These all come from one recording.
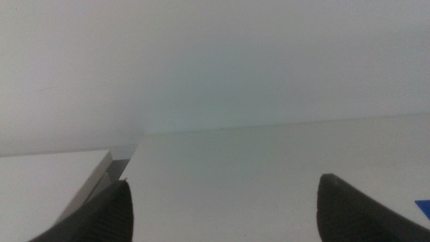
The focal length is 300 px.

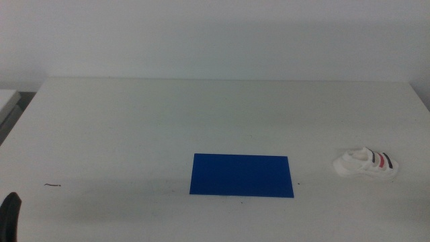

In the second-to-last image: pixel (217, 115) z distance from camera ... 65.4 centimeters
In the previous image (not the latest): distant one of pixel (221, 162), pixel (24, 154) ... Pixel (24, 154)
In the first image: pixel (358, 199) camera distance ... 9.3 centimeters
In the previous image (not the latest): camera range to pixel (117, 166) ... 63.8 centimeters
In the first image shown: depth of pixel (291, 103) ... 63.7 centimeters
